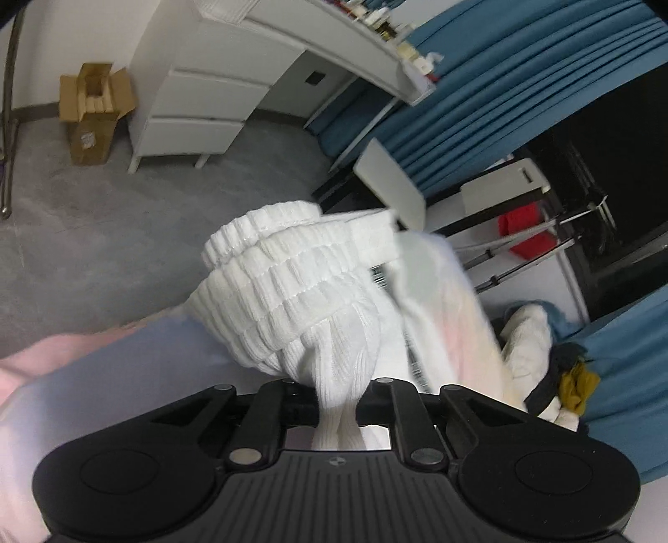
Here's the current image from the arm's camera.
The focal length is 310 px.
Seen from the camera, pixel [365, 196] lies at a depth of 114.4 cm.
Along the camera's viewing axis, pixel [431, 77] is 135.6 cm out.
In camera coordinates, pixel [149, 217] has a depth of 86.8 cm.
